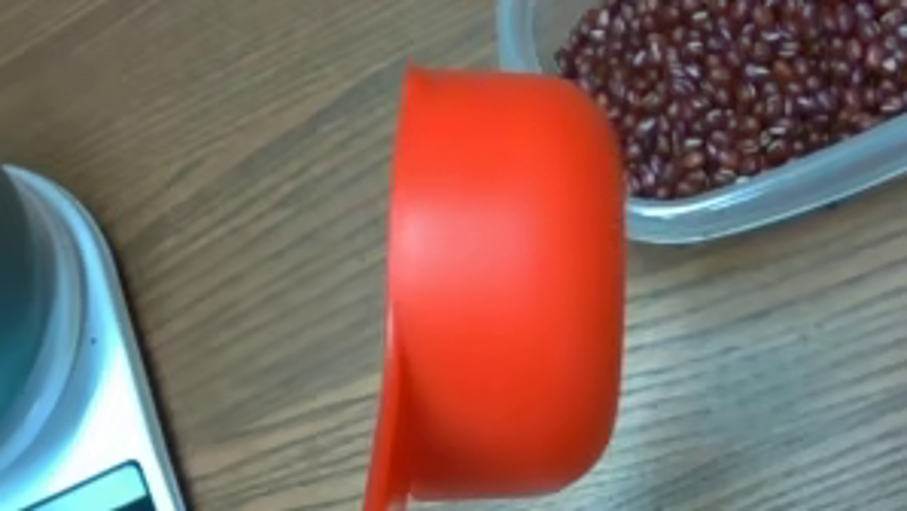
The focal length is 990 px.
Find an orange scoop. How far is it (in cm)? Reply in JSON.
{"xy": [506, 199], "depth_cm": 10.9}
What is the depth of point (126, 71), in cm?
44.2
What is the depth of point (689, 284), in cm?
34.7
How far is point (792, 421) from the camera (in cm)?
32.9
